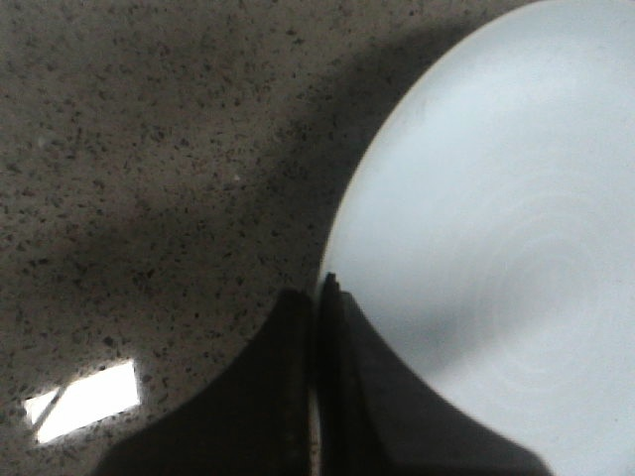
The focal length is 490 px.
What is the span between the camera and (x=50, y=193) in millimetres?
160

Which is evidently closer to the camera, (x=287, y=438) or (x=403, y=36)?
(x=287, y=438)

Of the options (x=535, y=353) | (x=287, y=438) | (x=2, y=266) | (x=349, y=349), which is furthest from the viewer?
(x=535, y=353)

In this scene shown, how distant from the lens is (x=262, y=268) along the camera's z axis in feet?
0.573

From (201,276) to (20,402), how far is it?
68 mm

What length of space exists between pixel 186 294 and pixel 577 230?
140 mm

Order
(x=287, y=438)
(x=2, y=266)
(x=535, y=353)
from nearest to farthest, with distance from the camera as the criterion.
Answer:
1. (x=287, y=438)
2. (x=2, y=266)
3. (x=535, y=353)

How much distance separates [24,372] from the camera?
15.6 cm

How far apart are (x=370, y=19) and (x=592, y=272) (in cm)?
12.6

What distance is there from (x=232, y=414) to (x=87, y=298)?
4.47 inches

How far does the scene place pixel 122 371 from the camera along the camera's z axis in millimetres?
163

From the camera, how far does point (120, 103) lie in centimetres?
16.6

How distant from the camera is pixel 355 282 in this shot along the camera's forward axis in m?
0.149

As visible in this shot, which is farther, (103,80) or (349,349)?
(103,80)

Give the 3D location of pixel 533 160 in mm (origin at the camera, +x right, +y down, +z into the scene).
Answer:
(73, -19, 166)

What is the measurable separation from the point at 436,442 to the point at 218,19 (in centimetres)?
15.8

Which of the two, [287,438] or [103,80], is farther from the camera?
[103,80]

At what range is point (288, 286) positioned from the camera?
0.581 ft

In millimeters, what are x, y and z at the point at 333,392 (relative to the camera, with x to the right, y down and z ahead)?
(3, 32, 88)

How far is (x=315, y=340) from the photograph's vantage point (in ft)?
0.364

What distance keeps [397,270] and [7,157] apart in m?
0.130

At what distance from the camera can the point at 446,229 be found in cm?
15.9

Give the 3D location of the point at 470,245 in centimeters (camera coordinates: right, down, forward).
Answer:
(5.1, 1.0, 16.3)
